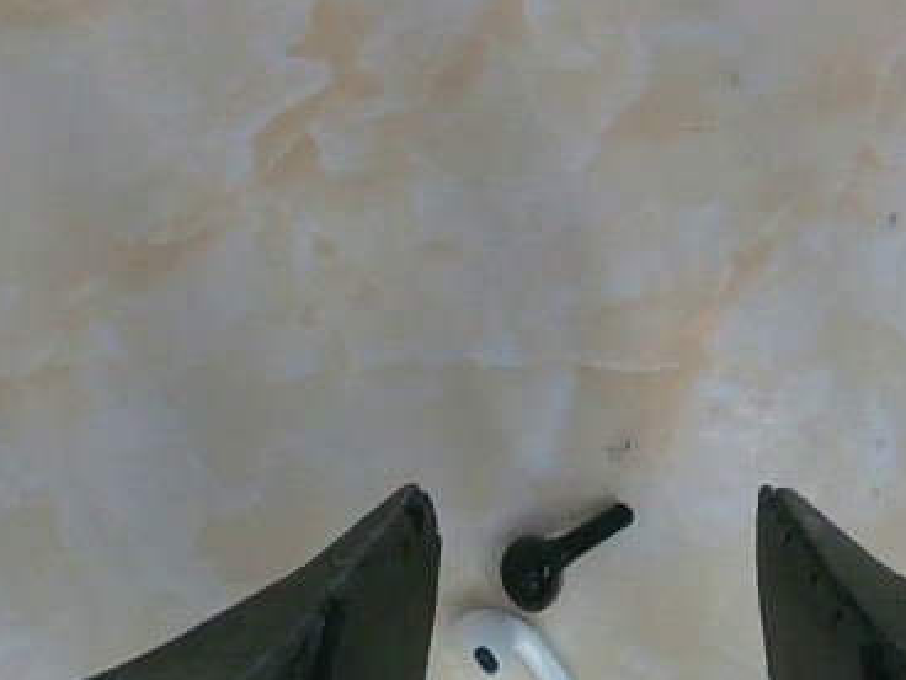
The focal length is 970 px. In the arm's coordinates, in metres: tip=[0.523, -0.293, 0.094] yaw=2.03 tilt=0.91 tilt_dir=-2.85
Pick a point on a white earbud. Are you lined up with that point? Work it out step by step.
White earbud: pixel (491, 636)
Spot straight below the gripper: (541, 482)
Error right in the picture ≈ -0.011 m
Error up in the picture ≈ -0.032 m
Picture right, in the arm's axes = (cos(yaw), sin(yaw)) = (cos(2.03), sin(2.03)) = (-0.443, 0.896)
Picture up, in the arm's axes = (-sin(yaw), cos(yaw)) = (-0.896, -0.443)
Move = error right × picture right + error up × picture up = -0.011 × (-0.443, 0.896) + (-0.032) × (-0.896, -0.443) = (0.034, 0.004) m
Target = tip + move = (0.523, -0.293) + (0.034, 0.004) = (0.557, -0.289) m
Length of the move = √(0.034² + 0.004²) = 0.034 m
Lined up (within 0.02 m)? 0.034 ≥ 0.02, so no
